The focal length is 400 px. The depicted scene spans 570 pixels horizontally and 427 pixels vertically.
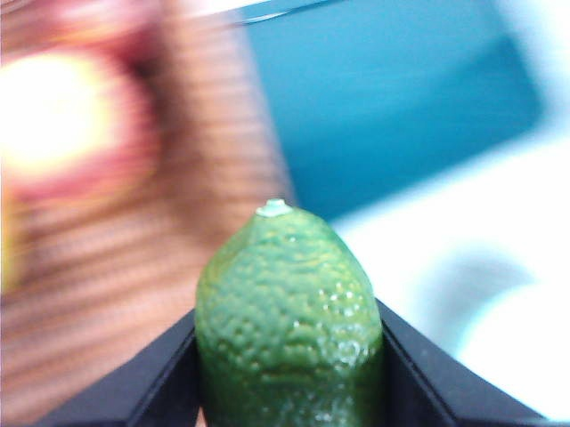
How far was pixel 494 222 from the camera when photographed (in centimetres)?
30.7

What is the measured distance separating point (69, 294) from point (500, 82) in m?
0.349

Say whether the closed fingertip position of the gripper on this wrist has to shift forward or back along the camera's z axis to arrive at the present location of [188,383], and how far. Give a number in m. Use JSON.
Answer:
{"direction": "back", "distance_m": 0.029}

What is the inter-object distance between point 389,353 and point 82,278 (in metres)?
0.197

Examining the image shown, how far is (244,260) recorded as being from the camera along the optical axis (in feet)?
0.299

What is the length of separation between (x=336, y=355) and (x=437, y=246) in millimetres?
232

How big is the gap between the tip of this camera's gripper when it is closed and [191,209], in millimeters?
134

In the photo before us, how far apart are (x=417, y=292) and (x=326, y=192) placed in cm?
9.4

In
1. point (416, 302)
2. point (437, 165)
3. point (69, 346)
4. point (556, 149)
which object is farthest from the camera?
point (556, 149)

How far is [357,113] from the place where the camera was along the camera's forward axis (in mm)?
298

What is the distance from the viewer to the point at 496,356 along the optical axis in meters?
0.285

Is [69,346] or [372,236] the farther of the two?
[372,236]

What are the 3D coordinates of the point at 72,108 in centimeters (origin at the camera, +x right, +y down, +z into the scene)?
(-10.9, -5.2, 20.2)

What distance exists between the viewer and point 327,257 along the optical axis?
92mm

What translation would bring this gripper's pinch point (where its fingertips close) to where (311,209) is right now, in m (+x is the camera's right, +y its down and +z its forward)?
(0.012, -0.033, 0.152)

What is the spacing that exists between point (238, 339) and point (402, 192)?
9.21 inches

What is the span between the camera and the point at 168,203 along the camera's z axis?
0.807 feet

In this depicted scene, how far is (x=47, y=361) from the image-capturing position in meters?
0.220

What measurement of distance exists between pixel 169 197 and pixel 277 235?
0.168 meters

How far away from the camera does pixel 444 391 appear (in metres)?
0.074

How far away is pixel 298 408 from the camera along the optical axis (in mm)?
79

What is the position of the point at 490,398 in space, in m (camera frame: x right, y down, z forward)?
(0.035, 0.033, 0.072)

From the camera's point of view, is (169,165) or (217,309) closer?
(217,309)

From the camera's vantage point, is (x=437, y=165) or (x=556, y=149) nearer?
(x=437, y=165)

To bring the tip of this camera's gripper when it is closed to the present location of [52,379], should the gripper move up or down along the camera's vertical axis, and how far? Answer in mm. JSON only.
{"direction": "down", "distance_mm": 60}

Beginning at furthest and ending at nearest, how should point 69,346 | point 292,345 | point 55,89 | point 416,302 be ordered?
1. point 416,302
2. point 69,346
3. point 55,89
4. point 292,345

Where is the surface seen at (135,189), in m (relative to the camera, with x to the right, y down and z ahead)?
(-0.095, -0.015, 0.248)
